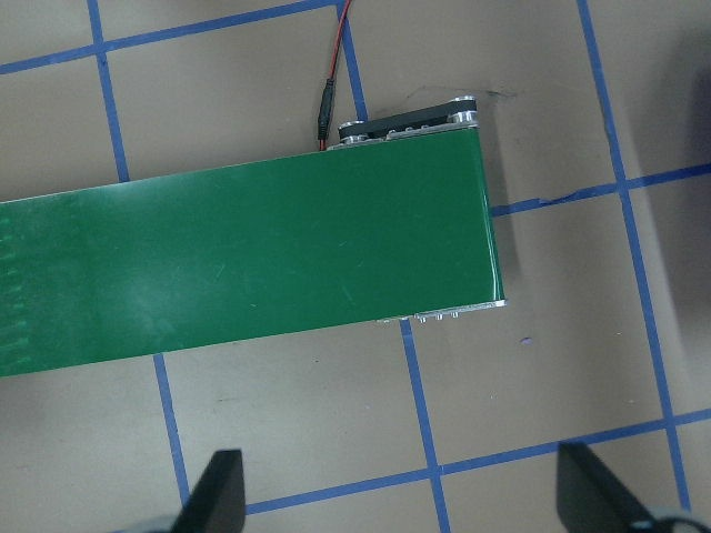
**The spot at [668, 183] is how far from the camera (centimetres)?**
50.5

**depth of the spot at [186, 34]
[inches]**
19.9

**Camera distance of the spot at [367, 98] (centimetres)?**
50.5

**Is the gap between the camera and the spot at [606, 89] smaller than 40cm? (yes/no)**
No.

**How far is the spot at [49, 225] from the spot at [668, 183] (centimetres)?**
57.4

